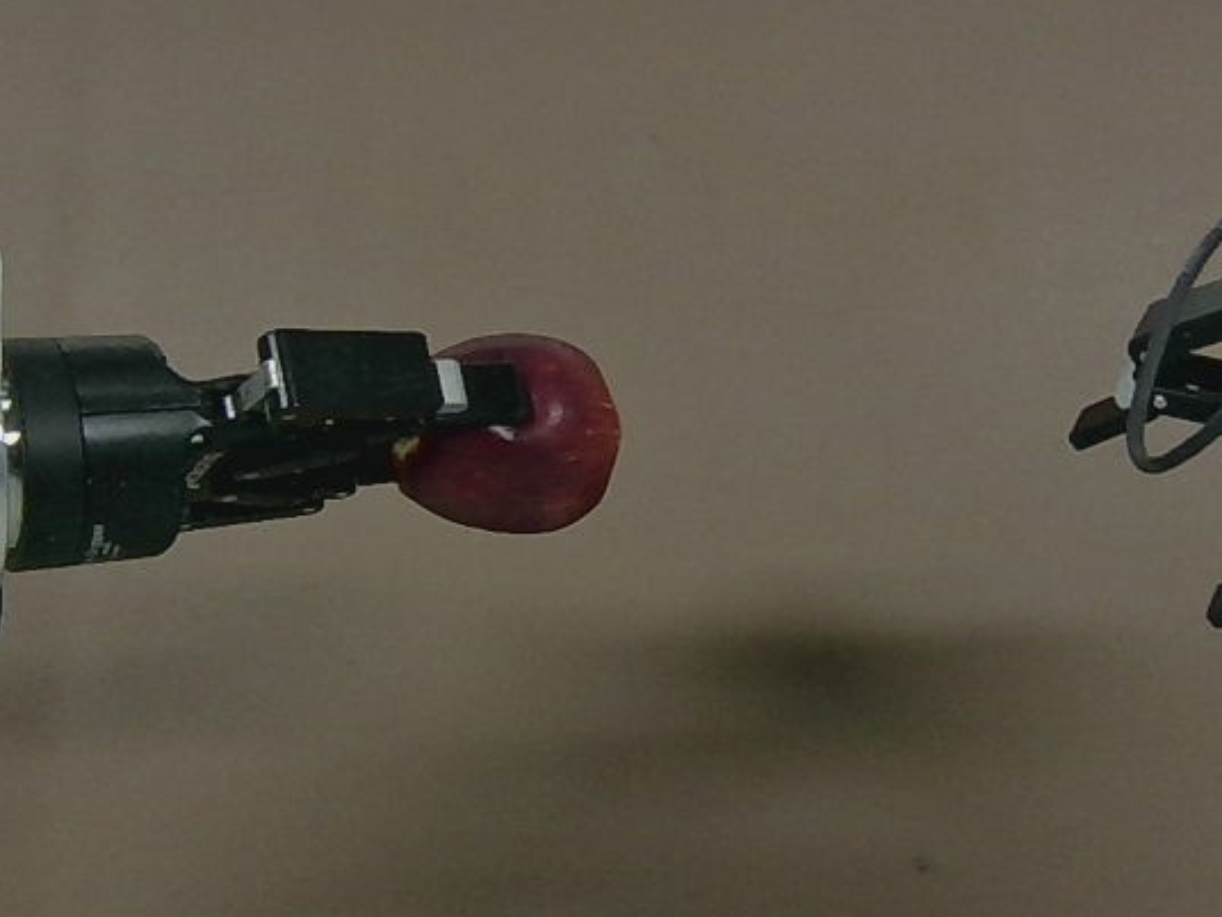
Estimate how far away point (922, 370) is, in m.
0.889
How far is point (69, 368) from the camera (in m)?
0.497
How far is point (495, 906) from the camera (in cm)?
84.7
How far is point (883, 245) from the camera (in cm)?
89.9
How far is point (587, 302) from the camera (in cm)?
89.0
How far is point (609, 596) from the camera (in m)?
0.867
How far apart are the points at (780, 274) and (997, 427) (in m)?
0.150
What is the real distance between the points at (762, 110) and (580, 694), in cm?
35.0
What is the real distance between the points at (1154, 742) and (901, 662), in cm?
14.6
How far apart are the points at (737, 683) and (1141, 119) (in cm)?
40.1
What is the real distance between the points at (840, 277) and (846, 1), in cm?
16.9
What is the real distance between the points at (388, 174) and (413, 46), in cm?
7.9
